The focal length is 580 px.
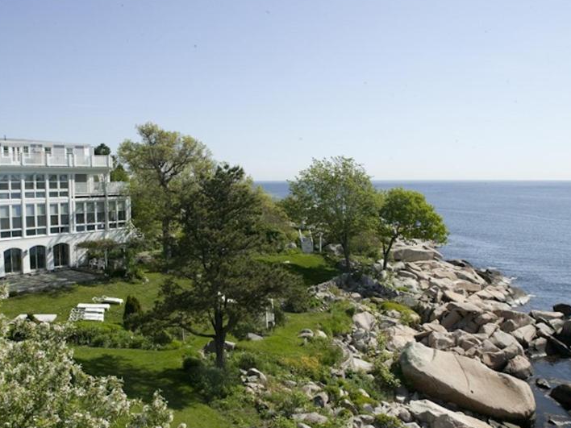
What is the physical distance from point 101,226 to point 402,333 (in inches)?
1107

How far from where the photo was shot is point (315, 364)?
28852 millimetres

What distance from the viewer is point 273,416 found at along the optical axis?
2250 cm

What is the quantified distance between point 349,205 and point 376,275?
6.94 meters

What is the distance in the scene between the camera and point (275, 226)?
59270mm

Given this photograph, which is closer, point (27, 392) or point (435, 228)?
point (27, 392)

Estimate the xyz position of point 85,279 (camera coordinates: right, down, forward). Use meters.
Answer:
(-15.52, 5.08, 44.70)

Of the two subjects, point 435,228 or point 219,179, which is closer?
point 219,179

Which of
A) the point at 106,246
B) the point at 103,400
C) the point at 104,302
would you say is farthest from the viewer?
the point at 106,246

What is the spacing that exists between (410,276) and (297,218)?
489 inches

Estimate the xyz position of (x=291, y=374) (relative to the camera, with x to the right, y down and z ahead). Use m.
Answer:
(0.29, 7.70, 27.34)

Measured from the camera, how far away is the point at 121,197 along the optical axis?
5143cm

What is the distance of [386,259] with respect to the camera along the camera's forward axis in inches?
2296

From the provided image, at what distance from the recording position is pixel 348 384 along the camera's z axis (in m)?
27.5

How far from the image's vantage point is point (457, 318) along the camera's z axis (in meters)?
43.3

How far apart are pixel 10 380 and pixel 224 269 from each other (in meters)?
16.0

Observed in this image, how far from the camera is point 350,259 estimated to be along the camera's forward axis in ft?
193

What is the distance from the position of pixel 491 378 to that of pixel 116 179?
5108 cm

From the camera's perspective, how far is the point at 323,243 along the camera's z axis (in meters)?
66.5

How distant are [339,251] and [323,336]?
3086 centimetres

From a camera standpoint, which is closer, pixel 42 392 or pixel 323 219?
pixel 42 392

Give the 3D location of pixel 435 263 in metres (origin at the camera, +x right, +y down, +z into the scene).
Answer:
(17.06, 5.69, 64.88)

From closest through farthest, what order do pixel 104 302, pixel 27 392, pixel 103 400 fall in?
pixel 27 392 → pixel 103 400 → pixel 104 302
